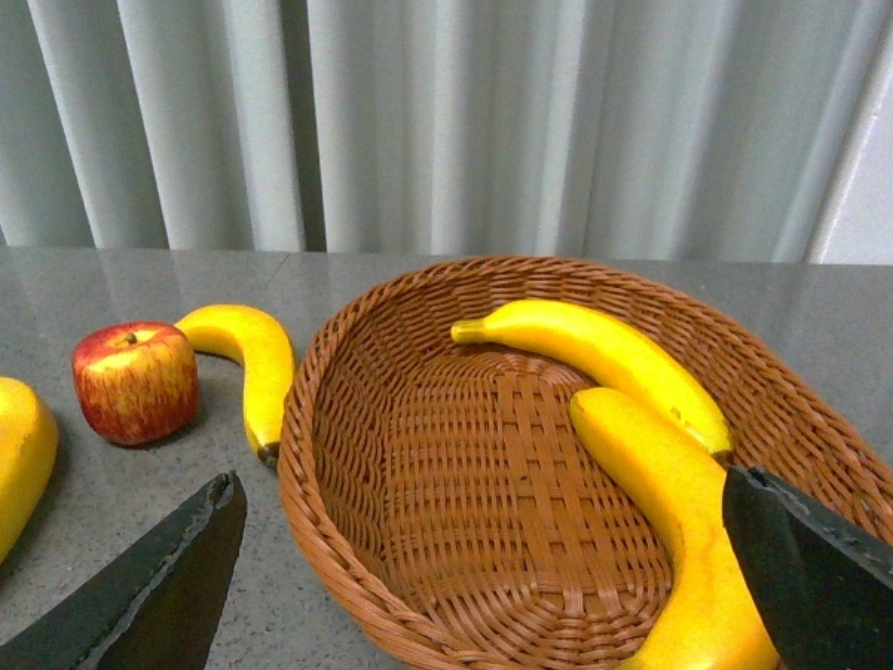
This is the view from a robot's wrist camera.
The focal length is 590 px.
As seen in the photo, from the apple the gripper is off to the right.
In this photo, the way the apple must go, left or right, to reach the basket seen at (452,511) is right.
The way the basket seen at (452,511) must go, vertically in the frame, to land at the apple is up.
